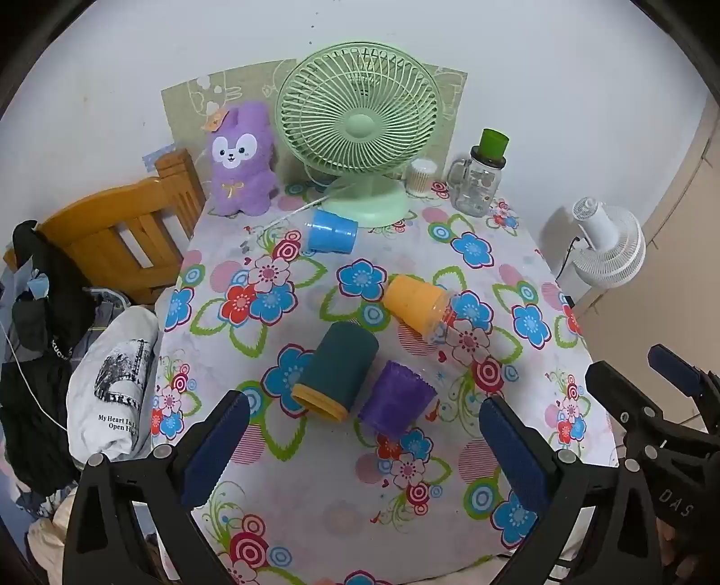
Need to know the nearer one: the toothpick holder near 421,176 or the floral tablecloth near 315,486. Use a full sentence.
Of the toothpick holder near 421,176 and the floral tablecloth near 315,486, the camera is closer to the floral tablecloth.

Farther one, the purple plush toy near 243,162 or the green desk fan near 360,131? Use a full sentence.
Comparing how far the purple plush toy near 243,162 and the green desk fan near 360,131 are from the camera, the farther is the purple plush toy.

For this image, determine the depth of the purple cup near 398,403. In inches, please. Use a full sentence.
The distance between the lens and the purple cup near 398,403 is 10.8in.

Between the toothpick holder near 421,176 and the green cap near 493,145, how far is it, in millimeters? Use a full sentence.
A string stretched from the green cap near 493,145 to the toothpick holder near 421,176 would measure 167mm.

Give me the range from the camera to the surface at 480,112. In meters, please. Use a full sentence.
The surface at 480,112 is at a depth of 0.448m.

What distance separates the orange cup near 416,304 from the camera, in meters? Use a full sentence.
From where the picture was taken, the orange cup near 416,304 is about 0.338m away.

